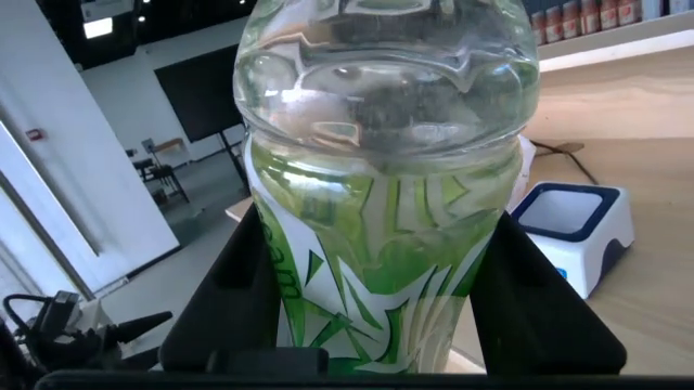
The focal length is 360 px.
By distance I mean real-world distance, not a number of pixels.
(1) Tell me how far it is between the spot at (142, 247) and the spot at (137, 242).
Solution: 65 millimetres
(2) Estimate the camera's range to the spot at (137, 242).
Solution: 3103 millimetres
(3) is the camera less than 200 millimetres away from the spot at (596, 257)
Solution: nope
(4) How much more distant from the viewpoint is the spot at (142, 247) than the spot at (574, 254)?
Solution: 2799 millimetres
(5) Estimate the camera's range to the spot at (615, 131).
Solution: 613 millimetres
